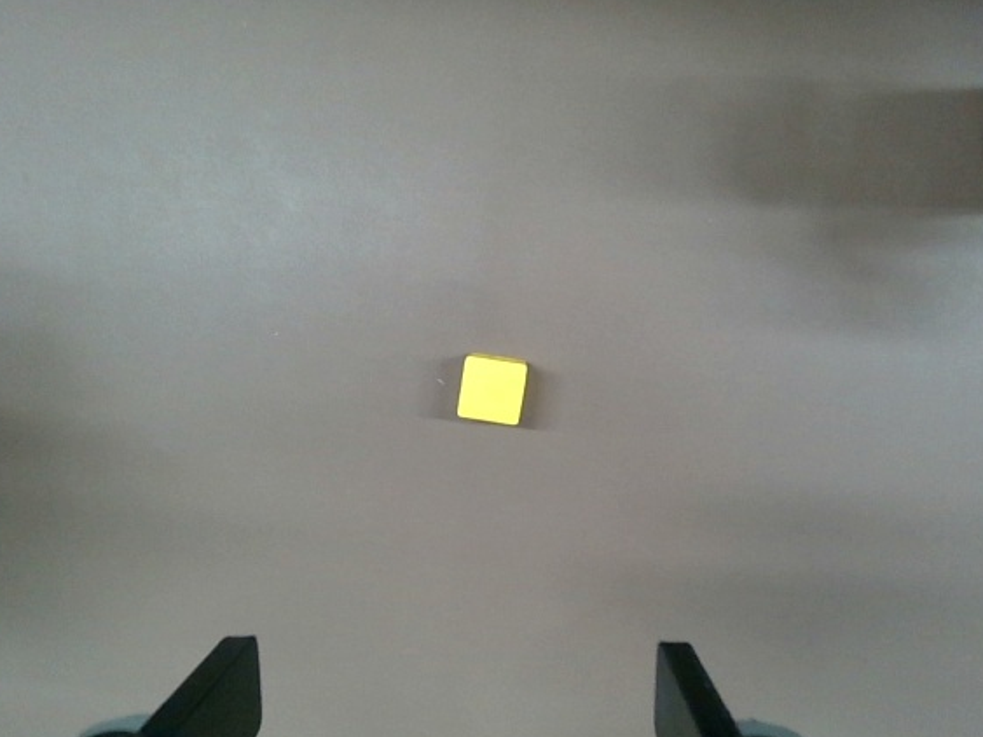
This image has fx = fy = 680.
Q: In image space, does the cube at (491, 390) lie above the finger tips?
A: Yes
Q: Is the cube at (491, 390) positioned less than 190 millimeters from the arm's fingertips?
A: No
